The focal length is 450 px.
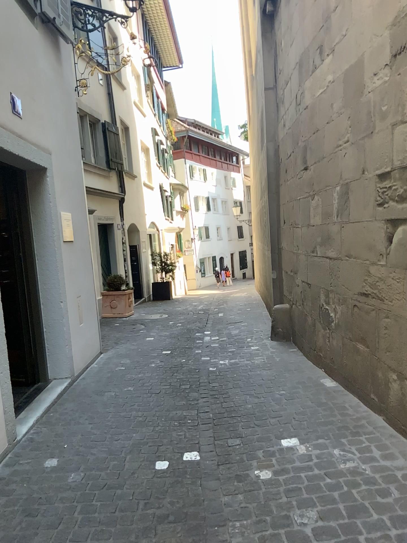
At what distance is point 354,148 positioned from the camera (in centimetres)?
332

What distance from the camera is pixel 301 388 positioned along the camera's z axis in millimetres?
3887

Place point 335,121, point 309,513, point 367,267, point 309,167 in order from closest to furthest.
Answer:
point 309,513, point 367,267, point 335,121, point 309,167

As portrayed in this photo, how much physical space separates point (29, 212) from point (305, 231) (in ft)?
9.00

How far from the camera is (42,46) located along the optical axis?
4398mm

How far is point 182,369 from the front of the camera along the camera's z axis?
4.76m

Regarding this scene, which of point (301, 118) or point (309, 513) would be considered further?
point (301, 118)

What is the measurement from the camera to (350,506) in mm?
2150

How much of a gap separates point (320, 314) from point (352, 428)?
4.91 ft

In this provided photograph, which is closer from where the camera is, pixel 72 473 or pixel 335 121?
pixel 72 473

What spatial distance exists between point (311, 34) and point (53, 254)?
126 inches

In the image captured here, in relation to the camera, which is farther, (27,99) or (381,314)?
(27,99)

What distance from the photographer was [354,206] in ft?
11.1

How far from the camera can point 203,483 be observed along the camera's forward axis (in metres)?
2.49

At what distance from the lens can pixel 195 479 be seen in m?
2.54

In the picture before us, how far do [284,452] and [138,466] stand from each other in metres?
0.89

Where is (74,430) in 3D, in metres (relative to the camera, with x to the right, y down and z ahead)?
(-0.94, 1.17, 3.28)

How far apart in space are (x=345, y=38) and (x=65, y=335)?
11.8 ft

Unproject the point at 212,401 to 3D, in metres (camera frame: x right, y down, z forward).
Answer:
(0.06, 1.09, 3.78)

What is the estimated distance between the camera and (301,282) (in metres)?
4.96

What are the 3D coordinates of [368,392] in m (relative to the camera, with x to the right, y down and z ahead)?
(1.17, 0.87, 3.22)

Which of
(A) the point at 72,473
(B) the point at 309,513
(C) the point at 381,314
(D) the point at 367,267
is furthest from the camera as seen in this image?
(D) the point at 367,267

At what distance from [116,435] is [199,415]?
0.65 m
